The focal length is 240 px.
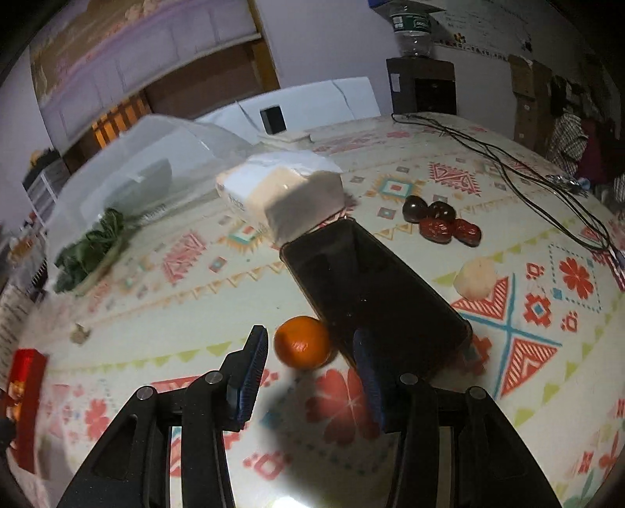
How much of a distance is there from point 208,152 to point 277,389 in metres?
0.354

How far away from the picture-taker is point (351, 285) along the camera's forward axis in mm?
169

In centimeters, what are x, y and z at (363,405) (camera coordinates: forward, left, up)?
(12.0, -3.2, -7.8)

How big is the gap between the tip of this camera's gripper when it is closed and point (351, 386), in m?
0.042

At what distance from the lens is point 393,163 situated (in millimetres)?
317

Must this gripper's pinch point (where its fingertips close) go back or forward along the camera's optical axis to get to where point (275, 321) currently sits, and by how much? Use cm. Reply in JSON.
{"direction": "forward", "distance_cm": 4.8}

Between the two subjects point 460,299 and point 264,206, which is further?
point 264,206

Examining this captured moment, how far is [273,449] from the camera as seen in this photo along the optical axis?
4.36 inches

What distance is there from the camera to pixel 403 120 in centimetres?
48.2

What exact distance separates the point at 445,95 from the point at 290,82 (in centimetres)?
86.9

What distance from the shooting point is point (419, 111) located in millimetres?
982

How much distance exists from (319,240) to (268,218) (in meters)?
0.049

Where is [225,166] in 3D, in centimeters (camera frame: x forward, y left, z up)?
(32.7, 12.7, 15.8)

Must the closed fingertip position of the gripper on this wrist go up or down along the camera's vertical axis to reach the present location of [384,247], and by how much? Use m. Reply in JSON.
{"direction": "up", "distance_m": 0.054}

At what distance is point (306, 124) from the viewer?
739mm

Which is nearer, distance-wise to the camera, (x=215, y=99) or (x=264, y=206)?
(x=264, y=206)

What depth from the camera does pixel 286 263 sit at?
202 mm

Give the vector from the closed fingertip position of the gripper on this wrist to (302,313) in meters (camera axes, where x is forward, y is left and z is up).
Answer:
(0.048, 0.006, 0.004)

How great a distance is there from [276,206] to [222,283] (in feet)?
0.295

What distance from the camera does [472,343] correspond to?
0.409ft

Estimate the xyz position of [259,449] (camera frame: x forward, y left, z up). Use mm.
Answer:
(112, 30, -108)

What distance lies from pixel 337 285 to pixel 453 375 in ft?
0.335

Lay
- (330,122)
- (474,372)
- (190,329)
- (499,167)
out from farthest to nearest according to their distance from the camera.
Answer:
1. (330,122)
2. (499,167)
3. (190,329)
4. (474,372)

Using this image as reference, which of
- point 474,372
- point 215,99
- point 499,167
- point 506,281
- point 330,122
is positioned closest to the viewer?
point 474,372

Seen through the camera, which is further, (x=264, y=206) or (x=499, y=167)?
(x=499, y=167)

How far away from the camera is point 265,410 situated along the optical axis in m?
0.130

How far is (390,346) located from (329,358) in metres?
0.040
